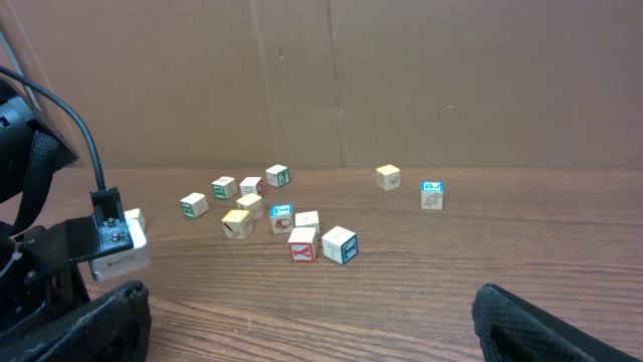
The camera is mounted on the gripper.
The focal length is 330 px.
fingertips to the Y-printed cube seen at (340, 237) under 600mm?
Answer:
Yes
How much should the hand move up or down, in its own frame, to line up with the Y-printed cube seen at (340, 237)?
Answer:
Down: 152mm
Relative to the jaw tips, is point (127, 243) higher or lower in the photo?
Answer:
Higher
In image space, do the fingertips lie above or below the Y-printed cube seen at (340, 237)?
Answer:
Below
